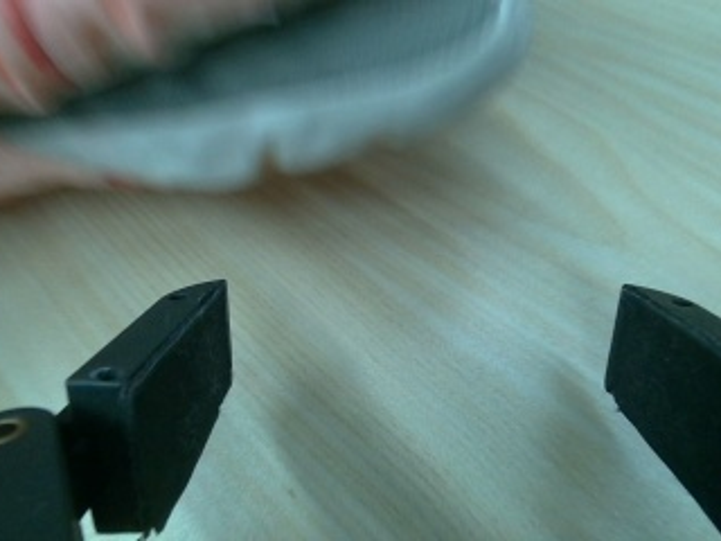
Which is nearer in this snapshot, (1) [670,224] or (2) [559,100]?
(1) [670,224]

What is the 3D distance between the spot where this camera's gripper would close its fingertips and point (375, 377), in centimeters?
1.8

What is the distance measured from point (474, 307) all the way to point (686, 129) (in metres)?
0.08

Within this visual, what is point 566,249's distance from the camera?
0.12 m

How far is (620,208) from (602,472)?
2.66 inches

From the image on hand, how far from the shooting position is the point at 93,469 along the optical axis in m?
0.06

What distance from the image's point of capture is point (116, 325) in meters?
0.13

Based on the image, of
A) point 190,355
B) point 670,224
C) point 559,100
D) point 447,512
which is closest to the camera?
point 190,355

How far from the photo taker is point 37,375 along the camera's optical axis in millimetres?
122

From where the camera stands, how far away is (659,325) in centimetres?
7.6

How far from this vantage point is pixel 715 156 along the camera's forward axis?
13.3 cm

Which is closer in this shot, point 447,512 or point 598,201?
point 447,512

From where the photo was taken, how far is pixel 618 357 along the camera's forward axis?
0.09 m

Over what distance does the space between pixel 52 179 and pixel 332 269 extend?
0.08 meters

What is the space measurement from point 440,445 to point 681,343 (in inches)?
2.12

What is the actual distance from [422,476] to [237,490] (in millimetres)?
40

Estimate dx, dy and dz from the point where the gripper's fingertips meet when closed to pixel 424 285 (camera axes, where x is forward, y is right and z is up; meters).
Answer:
(0.012, 0.005, 0.005)

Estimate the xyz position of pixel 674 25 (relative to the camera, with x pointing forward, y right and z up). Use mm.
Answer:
(156, 103, 80)

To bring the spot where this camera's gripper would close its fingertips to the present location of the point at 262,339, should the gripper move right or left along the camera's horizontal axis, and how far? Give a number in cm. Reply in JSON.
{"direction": "left", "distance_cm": 3.5}

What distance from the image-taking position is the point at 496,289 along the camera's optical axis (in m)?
0.12

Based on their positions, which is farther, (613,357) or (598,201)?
(598,201)

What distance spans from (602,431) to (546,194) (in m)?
0.06

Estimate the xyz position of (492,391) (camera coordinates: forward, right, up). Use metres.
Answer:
(0.111, 0.030, -0.027)

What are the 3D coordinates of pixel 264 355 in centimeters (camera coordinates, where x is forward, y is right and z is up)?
(11.9, -2.3, -2.1)

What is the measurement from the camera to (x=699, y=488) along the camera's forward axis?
69 mm

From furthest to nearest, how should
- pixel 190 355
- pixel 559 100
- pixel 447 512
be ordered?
pixel 559 100 → pixel 447 512 → pixel 190 355

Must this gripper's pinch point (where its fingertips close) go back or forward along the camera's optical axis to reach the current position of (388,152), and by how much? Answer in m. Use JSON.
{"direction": "forward", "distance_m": 0.031}
